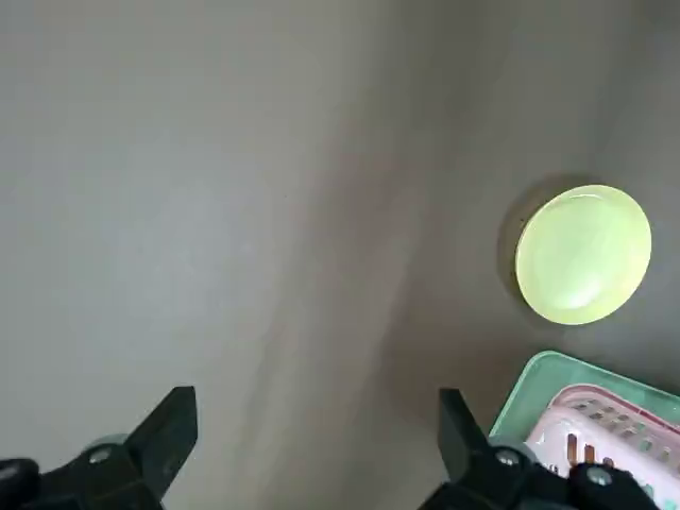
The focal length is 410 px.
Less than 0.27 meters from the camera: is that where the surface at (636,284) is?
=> No.
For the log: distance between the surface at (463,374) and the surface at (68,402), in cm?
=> Roughly 52.2 centimeters.
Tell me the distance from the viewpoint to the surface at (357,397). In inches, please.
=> Roughly 22.2 inches.
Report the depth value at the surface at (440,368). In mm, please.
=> Roughly 566 millimeters.
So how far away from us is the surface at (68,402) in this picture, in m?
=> Roughly 0.523 meters.
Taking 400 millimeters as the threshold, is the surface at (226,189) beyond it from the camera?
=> Yes.
